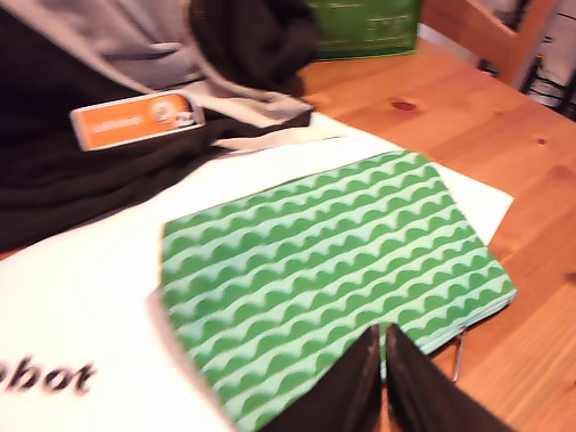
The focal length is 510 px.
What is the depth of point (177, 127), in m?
0.47
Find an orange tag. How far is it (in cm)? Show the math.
Pixel: (136, 119)
Endpoints: (133, 97), (141, 140)
Span in the image = √((141 - 133)² + (140 - 97)²) = 44 px
Actual span ≈ 3.8 cm
Depth = focal length × actual span / span in the image = 510 × 3.8 / 44 = 44.0 cm
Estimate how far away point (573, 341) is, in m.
0.37
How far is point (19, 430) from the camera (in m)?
0.27
